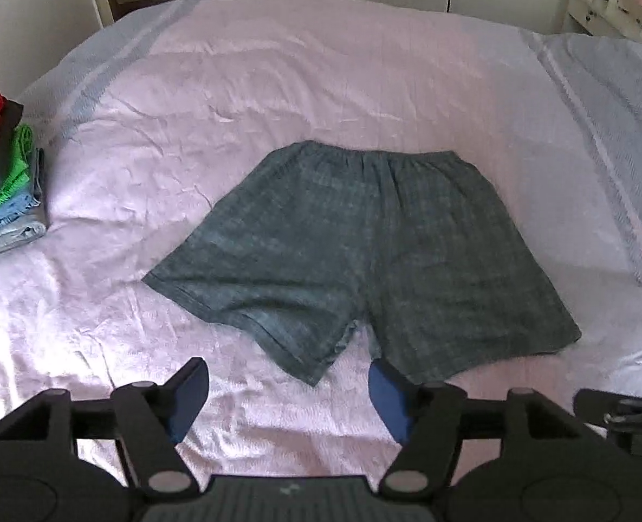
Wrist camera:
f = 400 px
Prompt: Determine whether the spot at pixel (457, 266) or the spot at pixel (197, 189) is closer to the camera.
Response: spot at pixel (457, 266)

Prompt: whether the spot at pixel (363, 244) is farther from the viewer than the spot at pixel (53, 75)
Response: no

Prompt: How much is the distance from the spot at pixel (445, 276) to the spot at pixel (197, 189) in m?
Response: 0.382

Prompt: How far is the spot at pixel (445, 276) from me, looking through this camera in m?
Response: 0.498

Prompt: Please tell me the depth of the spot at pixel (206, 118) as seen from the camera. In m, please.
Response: 0.699

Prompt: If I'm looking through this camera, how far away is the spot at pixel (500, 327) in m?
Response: 0.446

